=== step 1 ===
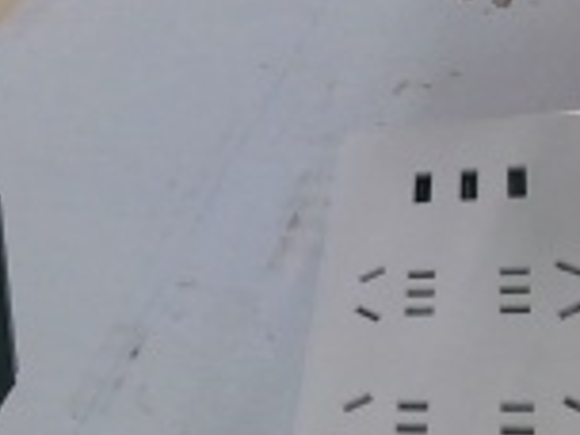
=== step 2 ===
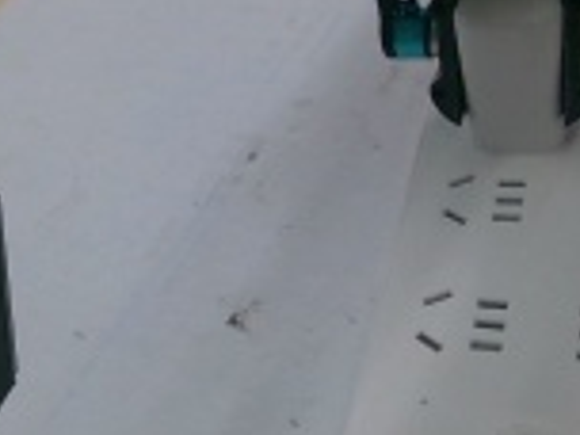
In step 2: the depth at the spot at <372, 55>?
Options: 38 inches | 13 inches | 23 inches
13 inches
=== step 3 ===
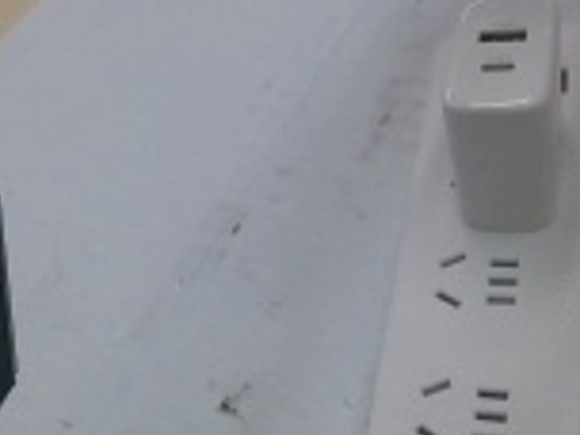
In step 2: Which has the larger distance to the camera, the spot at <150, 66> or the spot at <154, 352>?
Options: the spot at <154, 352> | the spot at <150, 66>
the spot at <150, 66>
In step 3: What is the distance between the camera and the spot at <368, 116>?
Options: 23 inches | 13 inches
13 inches
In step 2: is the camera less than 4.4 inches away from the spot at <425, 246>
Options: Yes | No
No
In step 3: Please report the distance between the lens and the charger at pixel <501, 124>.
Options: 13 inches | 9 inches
9 inches
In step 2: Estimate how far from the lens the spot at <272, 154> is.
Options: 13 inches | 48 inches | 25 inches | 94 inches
13 inches
